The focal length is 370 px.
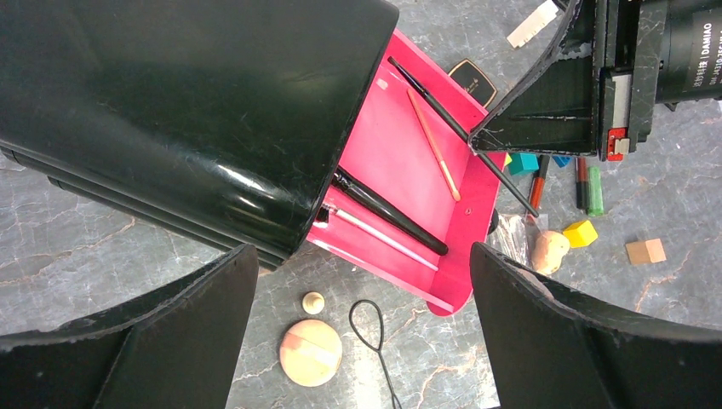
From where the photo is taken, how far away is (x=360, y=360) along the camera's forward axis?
36.8 centimetres

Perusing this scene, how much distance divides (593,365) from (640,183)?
0.622 m

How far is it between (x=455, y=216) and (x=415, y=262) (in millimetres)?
58

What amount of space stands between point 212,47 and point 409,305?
30.6 cm

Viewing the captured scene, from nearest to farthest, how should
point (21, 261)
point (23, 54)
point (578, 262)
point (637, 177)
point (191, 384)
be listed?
point (191, 384), point (23, 54), point (21, 261), point (578, 262), point (637, 177)

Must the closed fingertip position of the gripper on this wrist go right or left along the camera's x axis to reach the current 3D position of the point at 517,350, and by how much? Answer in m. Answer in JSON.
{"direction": "right", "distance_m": 0.044}

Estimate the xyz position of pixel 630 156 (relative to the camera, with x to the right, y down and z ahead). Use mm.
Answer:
(409, -77, 564)

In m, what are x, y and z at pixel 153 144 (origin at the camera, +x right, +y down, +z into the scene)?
(-0.108, -0.031, 0.185)

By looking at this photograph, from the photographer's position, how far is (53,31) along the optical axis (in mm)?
179

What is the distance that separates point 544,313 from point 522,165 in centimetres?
41.3

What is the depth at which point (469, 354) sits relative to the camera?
0.406 m

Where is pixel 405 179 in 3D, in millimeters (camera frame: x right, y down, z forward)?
(32, -21, 299)

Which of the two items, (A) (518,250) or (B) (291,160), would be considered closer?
(B) (291,160)

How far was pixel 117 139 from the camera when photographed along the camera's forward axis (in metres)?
0.182

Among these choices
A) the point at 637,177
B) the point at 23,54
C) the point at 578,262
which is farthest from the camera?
the point at 637,177

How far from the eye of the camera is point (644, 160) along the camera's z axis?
0.573 meters

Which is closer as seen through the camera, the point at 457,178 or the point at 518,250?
the point at 457,178

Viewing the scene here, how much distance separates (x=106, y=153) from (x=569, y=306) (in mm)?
210

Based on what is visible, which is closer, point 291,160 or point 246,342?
point 291,160

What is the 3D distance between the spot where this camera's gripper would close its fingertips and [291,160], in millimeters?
78

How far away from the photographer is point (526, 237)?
1.480 feet

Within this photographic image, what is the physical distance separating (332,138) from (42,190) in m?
0.283

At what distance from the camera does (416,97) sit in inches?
12.41

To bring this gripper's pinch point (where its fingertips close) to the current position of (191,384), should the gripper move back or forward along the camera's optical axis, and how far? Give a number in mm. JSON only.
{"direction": "back", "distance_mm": 57}

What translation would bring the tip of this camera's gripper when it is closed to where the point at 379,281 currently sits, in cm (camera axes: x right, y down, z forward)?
(1.6, 6.2, 24.2)

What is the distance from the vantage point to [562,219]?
49.2cm

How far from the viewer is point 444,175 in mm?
322
